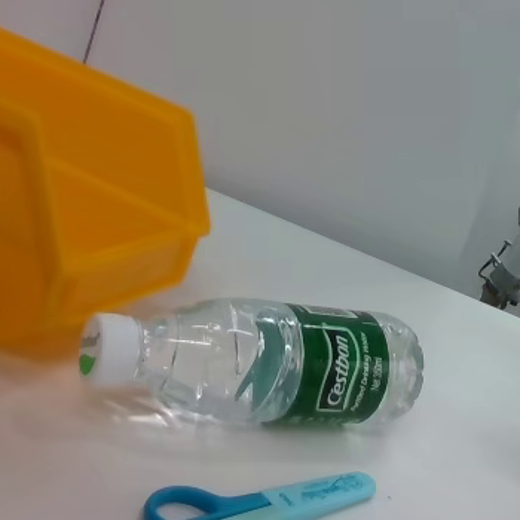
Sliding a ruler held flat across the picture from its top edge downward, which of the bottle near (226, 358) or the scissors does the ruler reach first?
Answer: the bottle
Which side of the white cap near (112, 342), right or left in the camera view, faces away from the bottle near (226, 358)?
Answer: left
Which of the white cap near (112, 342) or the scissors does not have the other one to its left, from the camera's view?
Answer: the white cap
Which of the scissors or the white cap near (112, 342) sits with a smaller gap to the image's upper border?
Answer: the white cap
